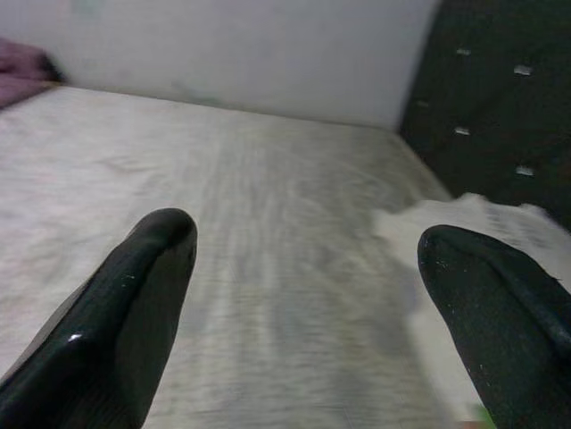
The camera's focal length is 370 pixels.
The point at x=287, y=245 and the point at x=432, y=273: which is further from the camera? The point at x=287, y=245.
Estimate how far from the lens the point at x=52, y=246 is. 60.6 centimeters.
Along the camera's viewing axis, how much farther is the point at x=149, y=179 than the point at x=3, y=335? 37.3 centimeters.
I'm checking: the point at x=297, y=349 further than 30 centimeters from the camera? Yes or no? Yes.
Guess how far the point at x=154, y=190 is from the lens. 79.7 centimeters.
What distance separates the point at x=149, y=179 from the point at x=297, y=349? 53.5 centimeters.
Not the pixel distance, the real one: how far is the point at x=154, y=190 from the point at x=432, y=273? 77.8 centimeters.
